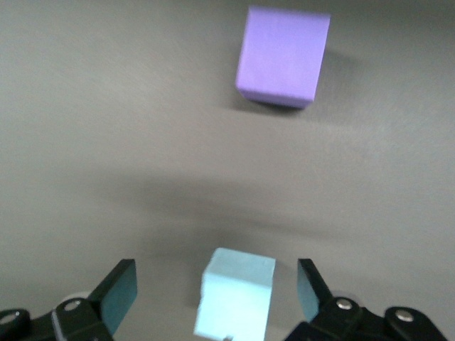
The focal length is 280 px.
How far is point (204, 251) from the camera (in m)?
0.30
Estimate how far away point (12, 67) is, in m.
0.31
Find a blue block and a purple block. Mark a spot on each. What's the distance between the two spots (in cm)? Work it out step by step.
Blue block: at (236, 295), depth ≈ 21.7 cm
Purple block: at (283, 56), depth ≈ 21.4 cm
Offset in the image plane ≈ 19.2 cm
Depth offset = 21.7 − 21.4 = 0.3 cm
Total distance = √(offset in the image plane² + depth offset²) = √(19.2² + 0.3²) = 19.2 cm
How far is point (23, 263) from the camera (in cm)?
33.7
